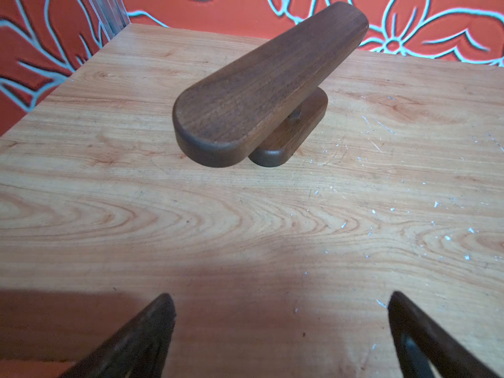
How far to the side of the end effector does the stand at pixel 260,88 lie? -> Left 1.3 cm.
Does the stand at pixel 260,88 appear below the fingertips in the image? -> No.
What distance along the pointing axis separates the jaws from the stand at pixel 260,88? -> 9.3 cm.
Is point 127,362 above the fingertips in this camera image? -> No.
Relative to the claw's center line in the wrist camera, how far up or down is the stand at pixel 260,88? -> Up 7.6 cm.
